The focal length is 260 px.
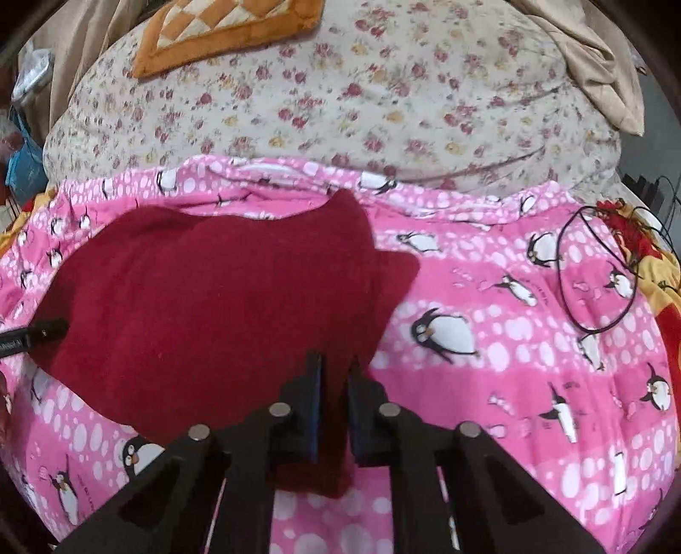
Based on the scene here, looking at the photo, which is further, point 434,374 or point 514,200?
point 514,200

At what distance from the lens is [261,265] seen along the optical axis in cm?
19.4

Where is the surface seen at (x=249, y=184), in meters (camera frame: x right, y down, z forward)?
(-0.112, -0.151, 0.336)

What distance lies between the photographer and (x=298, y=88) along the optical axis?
1.072 ft

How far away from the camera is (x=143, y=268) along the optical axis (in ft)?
0.679

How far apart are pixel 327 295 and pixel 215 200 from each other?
0.281 m

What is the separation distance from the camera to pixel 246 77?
0.317m

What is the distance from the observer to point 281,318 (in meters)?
0.157

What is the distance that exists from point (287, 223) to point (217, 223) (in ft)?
0.242

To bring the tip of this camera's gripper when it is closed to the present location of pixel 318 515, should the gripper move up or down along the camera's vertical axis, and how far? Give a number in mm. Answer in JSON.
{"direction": "down", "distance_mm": 79}

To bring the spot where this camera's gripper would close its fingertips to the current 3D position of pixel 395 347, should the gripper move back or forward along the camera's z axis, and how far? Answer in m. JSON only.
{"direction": "forward", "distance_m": 0.045}

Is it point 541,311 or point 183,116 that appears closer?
point 541,311

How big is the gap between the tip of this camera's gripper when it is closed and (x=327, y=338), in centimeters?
1.8

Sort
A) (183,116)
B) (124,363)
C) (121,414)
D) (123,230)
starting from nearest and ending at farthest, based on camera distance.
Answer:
(121,414)
(124,363)
(123,230)
(183,116)

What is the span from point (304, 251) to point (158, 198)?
1.026 ft

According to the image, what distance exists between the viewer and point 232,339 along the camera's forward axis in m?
0.150

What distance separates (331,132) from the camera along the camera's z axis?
12.88 inches

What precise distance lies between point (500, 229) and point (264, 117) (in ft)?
1.272

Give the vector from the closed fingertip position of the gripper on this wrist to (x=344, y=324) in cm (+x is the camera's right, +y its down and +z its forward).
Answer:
(0.8, -1.7, 2.1)

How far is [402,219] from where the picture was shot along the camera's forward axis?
12.93 inches

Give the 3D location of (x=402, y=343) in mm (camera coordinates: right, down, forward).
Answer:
(52, 37, 177)

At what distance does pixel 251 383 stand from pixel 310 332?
45 millimetres

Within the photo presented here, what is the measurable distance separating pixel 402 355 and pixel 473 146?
1.117 feet

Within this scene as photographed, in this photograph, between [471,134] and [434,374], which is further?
[471,134]

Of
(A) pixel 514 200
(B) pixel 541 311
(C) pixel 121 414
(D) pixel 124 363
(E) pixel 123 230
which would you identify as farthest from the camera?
(A) pixel 514 200

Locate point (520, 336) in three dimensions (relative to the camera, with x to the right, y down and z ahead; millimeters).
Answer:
(158, 37, 170)

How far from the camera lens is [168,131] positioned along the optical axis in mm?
345
